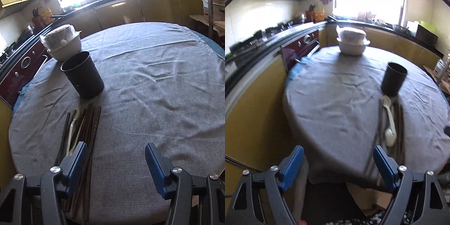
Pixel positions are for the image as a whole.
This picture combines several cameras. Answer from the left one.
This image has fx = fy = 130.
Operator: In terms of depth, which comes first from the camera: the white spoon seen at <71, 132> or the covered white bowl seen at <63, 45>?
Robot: the white spoon
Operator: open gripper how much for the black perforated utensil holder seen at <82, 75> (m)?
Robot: approx. 0.070 m
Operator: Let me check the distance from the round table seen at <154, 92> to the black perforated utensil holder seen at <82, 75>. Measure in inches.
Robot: approx. 6.6 in
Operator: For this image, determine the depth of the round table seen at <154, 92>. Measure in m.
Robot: approx. 0.288 m
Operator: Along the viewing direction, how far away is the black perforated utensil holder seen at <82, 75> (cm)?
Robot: approx. 28.6 cm
